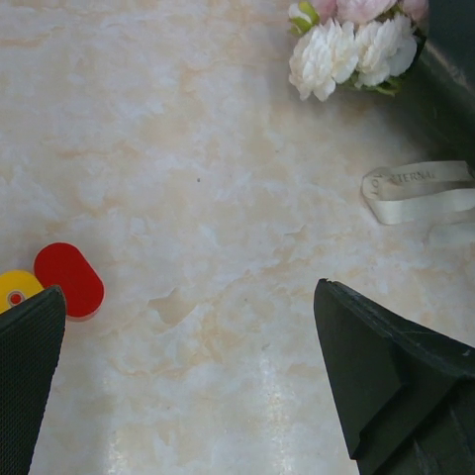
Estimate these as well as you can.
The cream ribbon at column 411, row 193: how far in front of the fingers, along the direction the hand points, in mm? Around 265 millimeters
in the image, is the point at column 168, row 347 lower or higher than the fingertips Lower
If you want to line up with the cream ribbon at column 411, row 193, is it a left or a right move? Right
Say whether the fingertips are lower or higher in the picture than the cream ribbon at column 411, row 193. Lower
